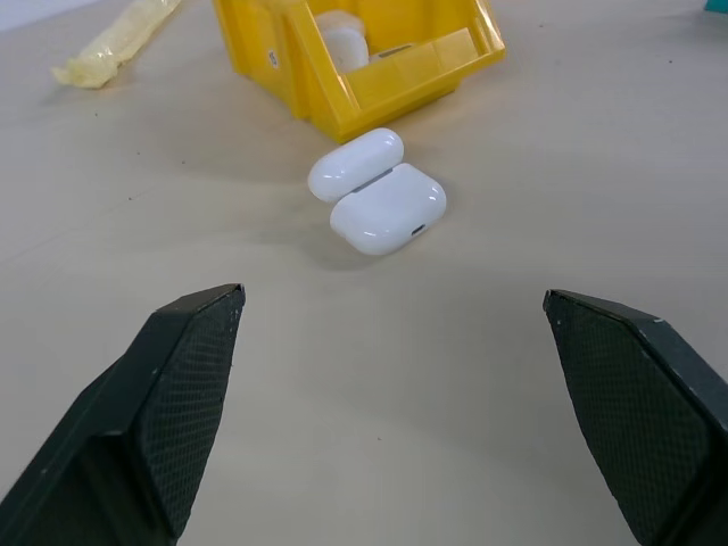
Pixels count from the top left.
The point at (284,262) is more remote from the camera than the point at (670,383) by 6.3 in.
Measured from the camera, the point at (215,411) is 3.3 in away.
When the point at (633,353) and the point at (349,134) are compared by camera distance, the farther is the point at (349,134).
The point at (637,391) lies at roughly 2.7 in from the camera.
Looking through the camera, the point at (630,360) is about 2.8 in away.
